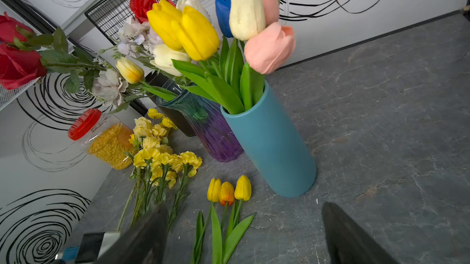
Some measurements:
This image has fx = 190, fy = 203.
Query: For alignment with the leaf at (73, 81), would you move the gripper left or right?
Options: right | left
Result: left
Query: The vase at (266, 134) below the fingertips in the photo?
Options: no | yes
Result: no
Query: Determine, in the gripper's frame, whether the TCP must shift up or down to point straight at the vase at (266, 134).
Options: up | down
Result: down
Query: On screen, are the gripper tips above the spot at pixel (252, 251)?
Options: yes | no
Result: yes
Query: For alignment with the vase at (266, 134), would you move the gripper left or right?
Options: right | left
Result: right
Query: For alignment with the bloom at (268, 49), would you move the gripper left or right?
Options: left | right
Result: right
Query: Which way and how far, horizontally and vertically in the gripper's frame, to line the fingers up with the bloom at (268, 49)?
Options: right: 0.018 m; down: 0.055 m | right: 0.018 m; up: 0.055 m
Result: right: 0.018 m; up: 0.055 m
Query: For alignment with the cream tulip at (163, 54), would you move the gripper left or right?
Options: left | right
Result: left
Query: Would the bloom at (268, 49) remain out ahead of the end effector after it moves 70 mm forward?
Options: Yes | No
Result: Yes
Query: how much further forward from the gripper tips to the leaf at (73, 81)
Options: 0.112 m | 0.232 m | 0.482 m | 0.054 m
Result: 0.232 m
